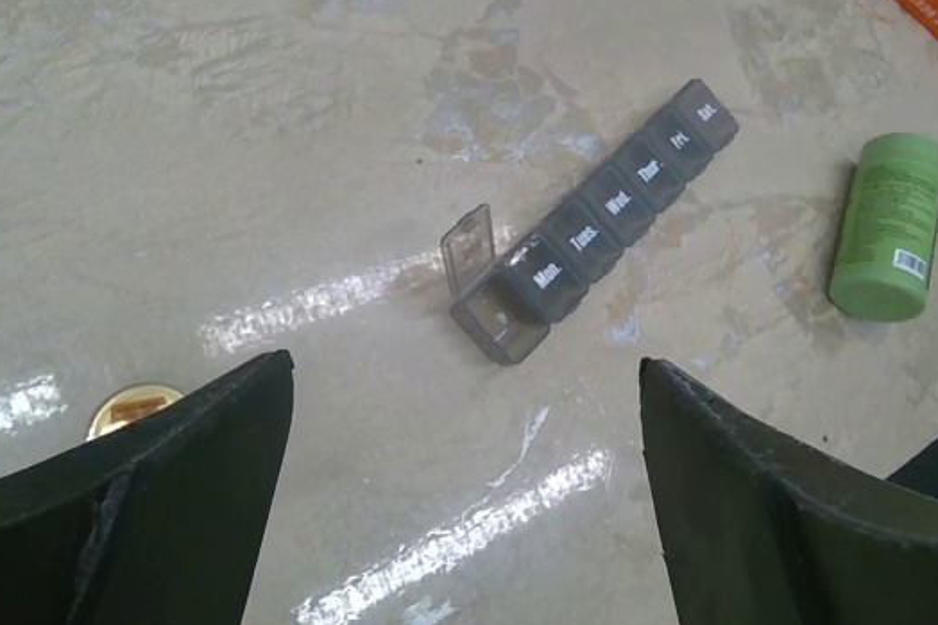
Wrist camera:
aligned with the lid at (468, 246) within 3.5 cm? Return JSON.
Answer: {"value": false}
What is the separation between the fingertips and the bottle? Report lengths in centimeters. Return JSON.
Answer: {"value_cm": 31.5}
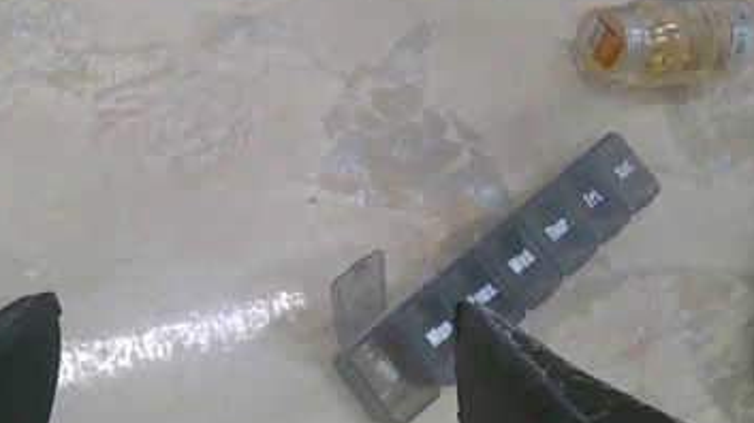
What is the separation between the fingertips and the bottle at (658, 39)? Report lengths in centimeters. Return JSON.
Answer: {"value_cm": 36.0}
